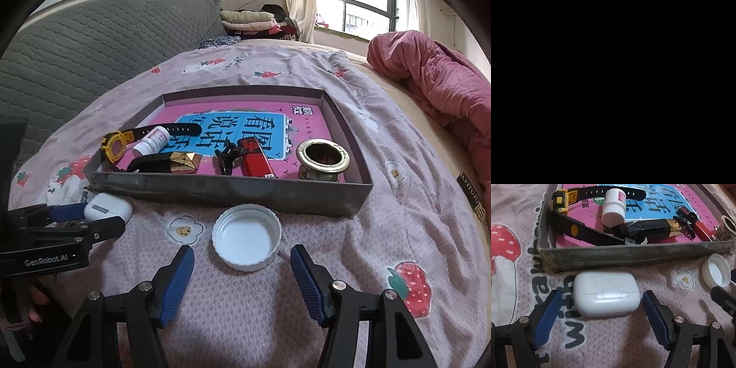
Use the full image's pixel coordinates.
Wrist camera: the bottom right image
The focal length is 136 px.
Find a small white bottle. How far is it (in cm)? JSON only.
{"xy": [613, 207], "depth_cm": 13.4}
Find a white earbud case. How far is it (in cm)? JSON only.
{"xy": [606, 294], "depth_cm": 10.5}
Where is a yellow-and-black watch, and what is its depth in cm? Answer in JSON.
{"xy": [564, 204], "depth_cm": 11.4}
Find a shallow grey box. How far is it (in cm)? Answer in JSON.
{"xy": [627, 257], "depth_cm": 11.9}
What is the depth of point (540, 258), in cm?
12.6
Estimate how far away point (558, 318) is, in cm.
10.2
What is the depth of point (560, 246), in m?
0.130
